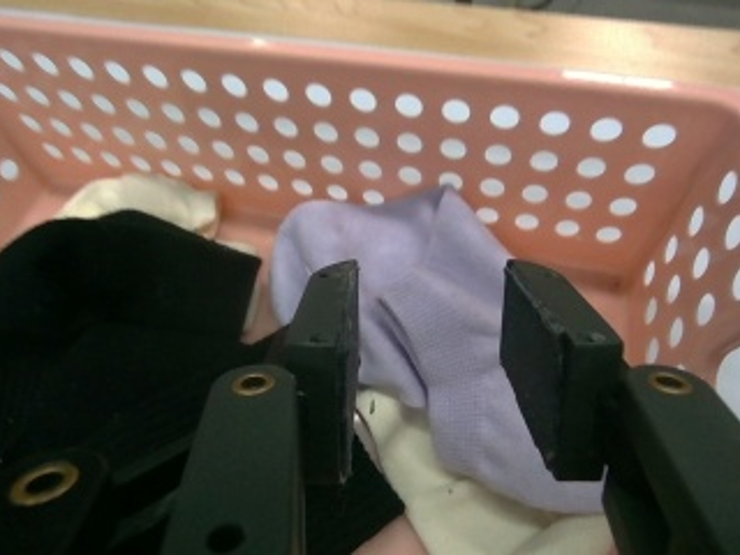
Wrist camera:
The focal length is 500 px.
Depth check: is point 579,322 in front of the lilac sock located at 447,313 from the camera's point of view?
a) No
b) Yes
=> b
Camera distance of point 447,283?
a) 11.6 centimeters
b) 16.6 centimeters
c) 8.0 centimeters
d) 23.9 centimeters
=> b
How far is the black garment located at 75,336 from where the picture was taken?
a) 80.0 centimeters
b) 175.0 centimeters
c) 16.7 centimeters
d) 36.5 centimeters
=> c
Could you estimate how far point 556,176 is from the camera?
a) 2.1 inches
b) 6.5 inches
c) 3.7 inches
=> b
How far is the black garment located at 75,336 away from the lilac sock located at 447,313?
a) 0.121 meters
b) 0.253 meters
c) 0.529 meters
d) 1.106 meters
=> a
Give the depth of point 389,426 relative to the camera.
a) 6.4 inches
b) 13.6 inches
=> a
